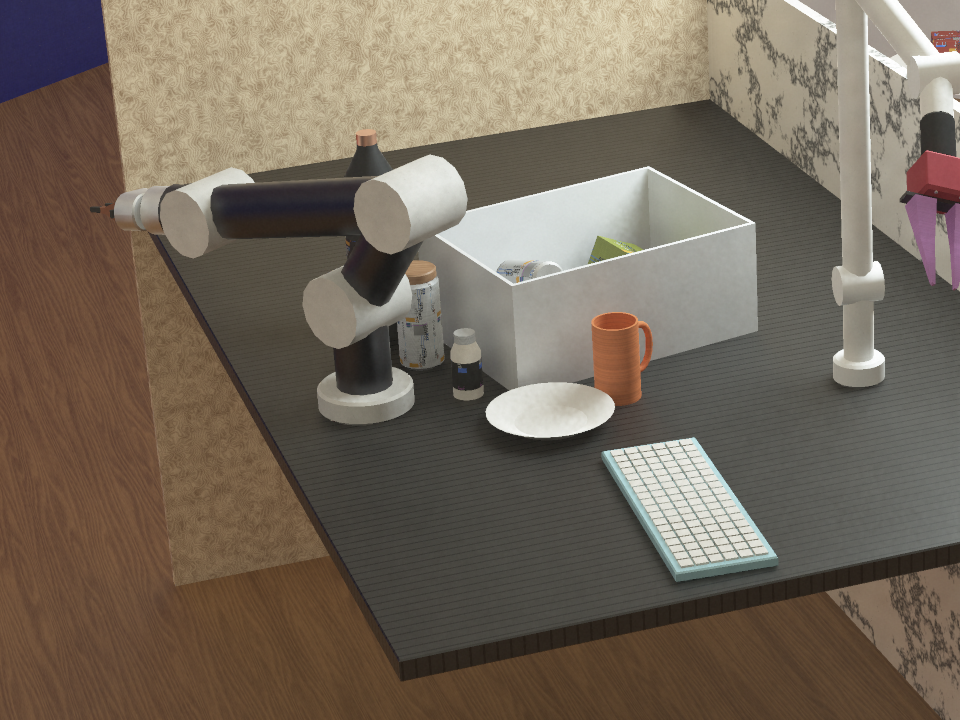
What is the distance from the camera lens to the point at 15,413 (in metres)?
5.727

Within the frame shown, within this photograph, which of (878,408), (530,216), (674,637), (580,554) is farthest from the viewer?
(674,637)

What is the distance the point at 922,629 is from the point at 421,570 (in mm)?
1346

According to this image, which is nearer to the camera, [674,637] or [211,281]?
[211,281]

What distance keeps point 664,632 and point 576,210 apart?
95.9 centimetres

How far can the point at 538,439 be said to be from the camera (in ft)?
11.956

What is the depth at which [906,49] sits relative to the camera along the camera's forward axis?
3.474m

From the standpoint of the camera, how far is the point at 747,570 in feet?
10.734

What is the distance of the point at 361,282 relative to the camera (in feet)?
11.954

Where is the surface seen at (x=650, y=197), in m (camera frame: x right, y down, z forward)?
(0.262, -0.250, 4.123)

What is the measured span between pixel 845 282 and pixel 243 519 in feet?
5.388

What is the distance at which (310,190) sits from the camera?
3.691 meters

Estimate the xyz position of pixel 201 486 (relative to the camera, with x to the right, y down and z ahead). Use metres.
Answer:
(-0.510, 0.232, 4.910)

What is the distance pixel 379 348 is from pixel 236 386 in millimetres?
308

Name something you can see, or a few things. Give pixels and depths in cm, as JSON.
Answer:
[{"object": "plate", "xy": [550, 410], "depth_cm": 372.3}, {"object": "bottle", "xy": [466, 366], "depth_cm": 376.0}]

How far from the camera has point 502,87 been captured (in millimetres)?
4791

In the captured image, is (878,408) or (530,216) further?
(530,216)

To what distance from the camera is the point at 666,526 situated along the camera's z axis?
132.18 inches
